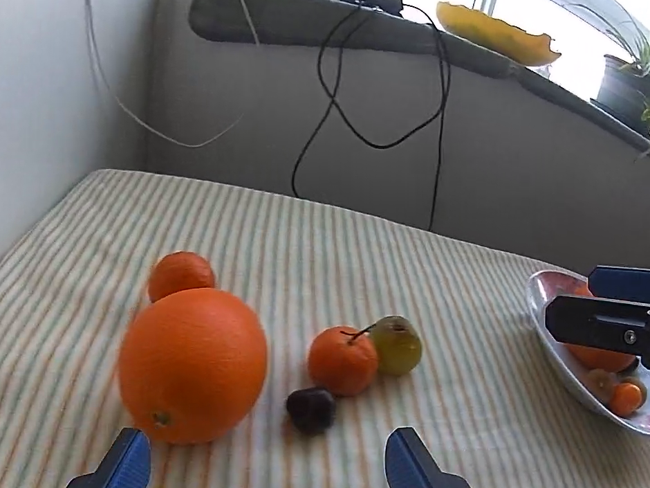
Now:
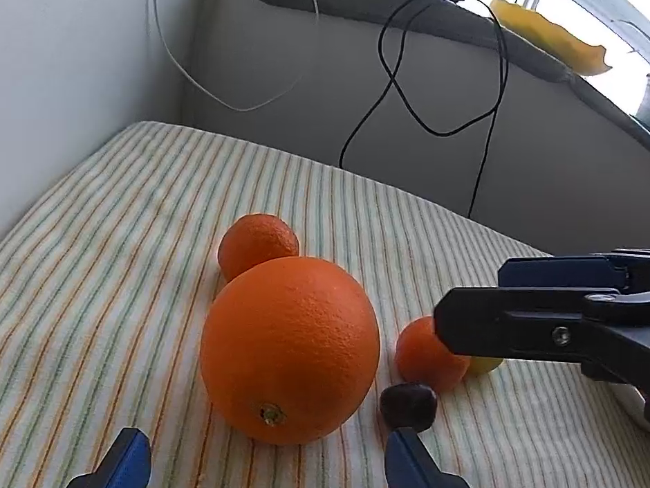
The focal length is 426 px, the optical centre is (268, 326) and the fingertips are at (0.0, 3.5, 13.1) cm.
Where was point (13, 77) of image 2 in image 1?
out of view
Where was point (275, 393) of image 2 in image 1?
[164, 401]
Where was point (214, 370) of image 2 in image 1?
[125, 386]
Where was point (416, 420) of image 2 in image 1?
[319, 421]
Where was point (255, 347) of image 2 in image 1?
[151, 365]
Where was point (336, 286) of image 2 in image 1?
[219, 311]
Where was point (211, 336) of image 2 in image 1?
[123, 358]
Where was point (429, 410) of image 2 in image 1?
[328, 412]
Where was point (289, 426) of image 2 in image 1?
[180, 428]
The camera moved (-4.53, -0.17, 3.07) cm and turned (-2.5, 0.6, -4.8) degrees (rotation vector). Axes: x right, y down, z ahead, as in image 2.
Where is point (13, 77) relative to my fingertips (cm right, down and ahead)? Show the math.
In image 1: out of view, so can't triangulate
Depth ~ 16.1 cm
Right of the camera ~ -13.0 cm
Down from the camera ~ -12.7 cm
Offset = (right, down, depth) - fingertips = (-13.0, -12.7, 16.1) - (0.0, 3.5, 13.1) = (-13.0, -16.2, 3.0) cm
Would the fingertips close on that exact spot? no
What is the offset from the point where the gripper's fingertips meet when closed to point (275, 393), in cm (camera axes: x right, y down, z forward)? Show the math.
In image 1: (164, 401)
Lens distortion: small
Corrected for the turn = (164, 401) rotated by (2.5, -0.6, 4.8) degrees = (155, 373)
Shift in x = 155 - 275 = -120 px
Pixels from centre = 155 - 268 = -113 px
Depth = (focal length * move right - pixels from centre * move ahead) / shift = (426 * (-4.53) - (-113) * 3.07) / (-120) = (-1929.78 - (-346.91)) / (-120) = -1582.87 / (-120) = 13.2 cm
Right of the camera = (x - centre x) * depth / focal length = (275 - 268) * 13.2 / 426 = 0.2 cm
Down from the camera = (y - centre y) * depth / focal length = (393 - 326) * 13.2 / 426 = 2.1 cm
Offset = (right, down, depth) - fingertips = (0.2, 2.1, 13.2) - (0.0, 3.5, 13.1) = (0.2, -1.4, 0.1) cm
Would the fingertips close on that exact spot? maybe
